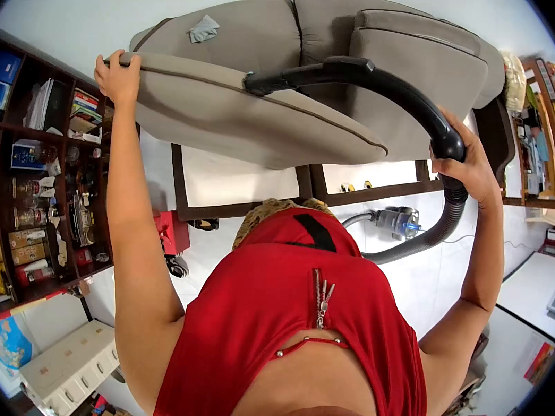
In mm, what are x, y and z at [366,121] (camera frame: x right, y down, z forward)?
(338, -318, 706)

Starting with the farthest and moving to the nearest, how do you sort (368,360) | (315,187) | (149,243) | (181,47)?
(315,187) → (181,47) → (149,243) → (368,360)

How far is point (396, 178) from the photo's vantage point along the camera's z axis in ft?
3.833

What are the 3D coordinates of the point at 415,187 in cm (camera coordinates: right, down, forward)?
(89.4, -11.7, 116.2)

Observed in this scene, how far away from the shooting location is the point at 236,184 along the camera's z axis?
1153 mm

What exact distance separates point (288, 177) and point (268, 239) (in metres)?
0.827

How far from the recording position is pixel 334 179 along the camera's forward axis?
1211 mm

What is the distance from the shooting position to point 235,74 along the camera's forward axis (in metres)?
0.371

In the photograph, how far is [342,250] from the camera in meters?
0.353

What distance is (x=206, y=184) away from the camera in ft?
3.800

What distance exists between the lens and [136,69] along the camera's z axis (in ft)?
0.898

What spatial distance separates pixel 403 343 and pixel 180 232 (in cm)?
136.4

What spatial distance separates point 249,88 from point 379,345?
0.462 metres

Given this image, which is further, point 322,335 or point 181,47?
point 181,47

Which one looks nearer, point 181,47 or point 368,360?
point 368,360

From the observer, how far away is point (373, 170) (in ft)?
3.945

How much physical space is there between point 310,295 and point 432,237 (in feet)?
1.038

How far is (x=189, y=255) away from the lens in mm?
1467

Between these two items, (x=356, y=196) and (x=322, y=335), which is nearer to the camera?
(x=322, y=335)

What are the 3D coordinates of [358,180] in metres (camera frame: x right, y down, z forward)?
(0.481, -0.160, 1.191)

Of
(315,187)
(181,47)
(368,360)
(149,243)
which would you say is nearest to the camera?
(368,360)

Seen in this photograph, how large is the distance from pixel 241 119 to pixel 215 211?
0.846 m

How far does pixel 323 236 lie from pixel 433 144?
0.795ft
